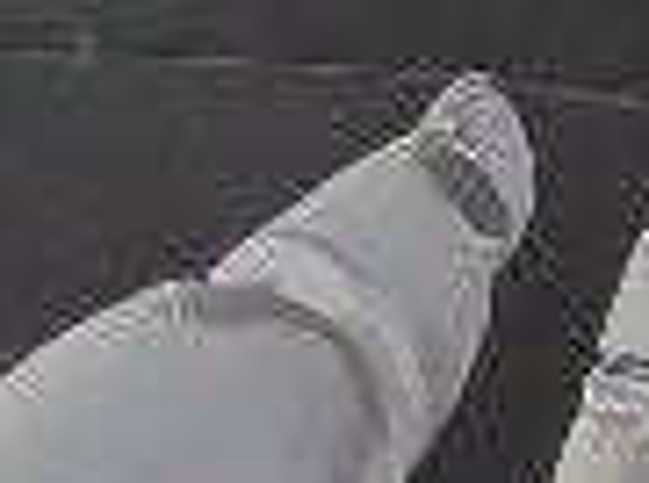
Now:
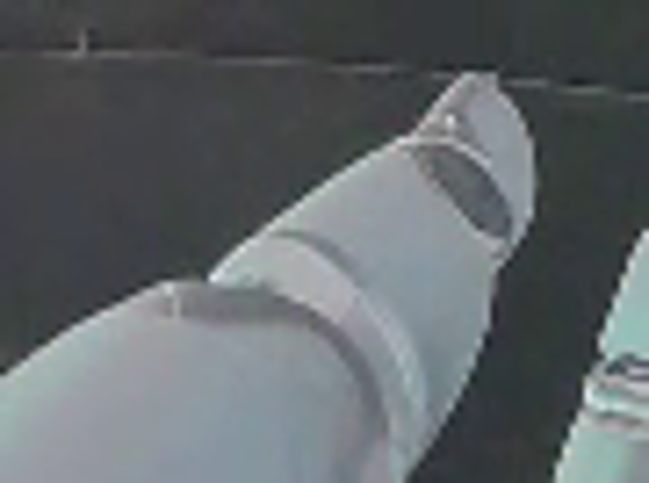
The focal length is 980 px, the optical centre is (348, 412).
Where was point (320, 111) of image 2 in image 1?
[322, 115]
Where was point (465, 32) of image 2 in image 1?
[466, 35]
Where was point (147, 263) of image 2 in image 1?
[148, 263]
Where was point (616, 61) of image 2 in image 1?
[617, 65]
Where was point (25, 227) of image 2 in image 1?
[27, 230]
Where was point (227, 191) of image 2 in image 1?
[228, 192]
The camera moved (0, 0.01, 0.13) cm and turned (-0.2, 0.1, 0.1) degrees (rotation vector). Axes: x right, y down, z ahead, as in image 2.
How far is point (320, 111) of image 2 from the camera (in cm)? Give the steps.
Same point in image 1: (322, 115)
Lens distortion: too large to triangulate
Depth ≈ 82.5 cm
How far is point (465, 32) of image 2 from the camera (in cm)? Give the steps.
Same point in image 1: (466, 35)
Lens distortion: too large to triangulate
Depth ≈ 78.4 cm
